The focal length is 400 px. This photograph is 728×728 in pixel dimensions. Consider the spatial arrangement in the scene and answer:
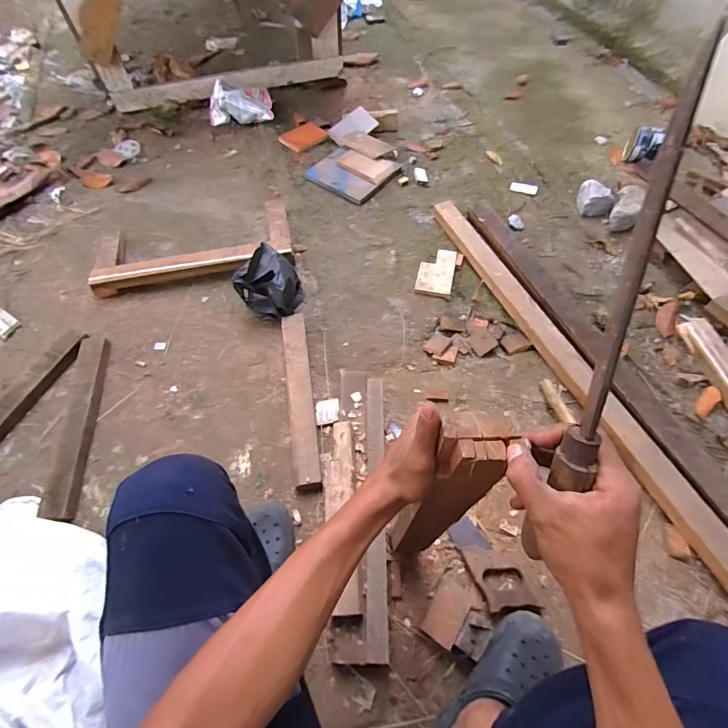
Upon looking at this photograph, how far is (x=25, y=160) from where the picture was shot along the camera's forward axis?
1544 millimetres

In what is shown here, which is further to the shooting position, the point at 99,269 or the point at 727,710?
the point at 99,269

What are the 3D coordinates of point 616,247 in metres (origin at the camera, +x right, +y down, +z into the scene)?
(0.760, -0.355, 1.226)

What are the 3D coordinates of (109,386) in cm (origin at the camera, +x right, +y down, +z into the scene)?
(-66.3, 5.7, 104.1)

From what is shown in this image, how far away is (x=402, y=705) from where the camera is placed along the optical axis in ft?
2.328

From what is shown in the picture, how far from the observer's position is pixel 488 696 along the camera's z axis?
2.123 feet

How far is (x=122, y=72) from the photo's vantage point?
5.170 feet

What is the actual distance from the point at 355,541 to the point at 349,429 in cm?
49.7

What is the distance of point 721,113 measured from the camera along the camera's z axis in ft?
5.152

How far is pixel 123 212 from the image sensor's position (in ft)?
4.511

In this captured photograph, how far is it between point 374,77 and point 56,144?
1.391 metres

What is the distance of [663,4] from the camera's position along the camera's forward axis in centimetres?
165.6

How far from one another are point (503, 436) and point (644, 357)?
91.6 centimetres

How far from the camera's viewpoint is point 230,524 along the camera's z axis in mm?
403

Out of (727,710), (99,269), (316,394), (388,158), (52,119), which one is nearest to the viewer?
(727,710)

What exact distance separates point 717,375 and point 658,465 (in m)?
0.305

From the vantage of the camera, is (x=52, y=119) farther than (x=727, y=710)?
Yes

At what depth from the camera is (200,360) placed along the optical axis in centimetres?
107.1

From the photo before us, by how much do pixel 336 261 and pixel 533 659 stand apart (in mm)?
1037

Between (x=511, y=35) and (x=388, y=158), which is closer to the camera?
(x=388, y=158)

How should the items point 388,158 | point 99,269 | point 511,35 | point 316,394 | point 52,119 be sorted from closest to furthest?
point 316,394 → point 99,269 → point 388,158 → point 52,119 → point 511,35

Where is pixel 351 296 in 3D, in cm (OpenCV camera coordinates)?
(-3.6, -19.9, 116.7)

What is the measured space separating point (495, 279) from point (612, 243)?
1.373 ft
